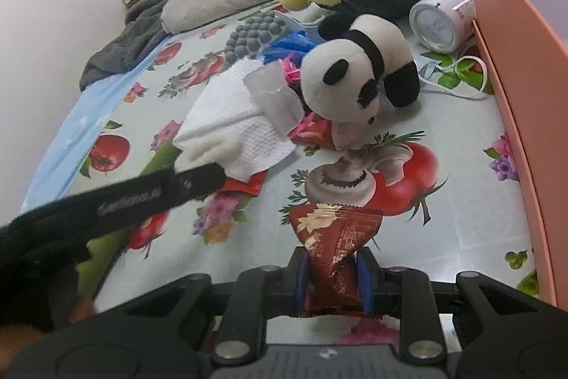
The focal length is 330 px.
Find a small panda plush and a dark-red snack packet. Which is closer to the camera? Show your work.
Small panda plush: pixel (340, 74), depth: about 20.2 cm
Dark-red snack packet: pixel (333, 233), depth: about 15.7 cm
Comparison: 15.7 < 20.2
Closer to the camera: dark-red snack packet
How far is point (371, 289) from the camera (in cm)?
10.3
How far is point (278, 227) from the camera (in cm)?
24.7
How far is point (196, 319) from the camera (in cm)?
7.8
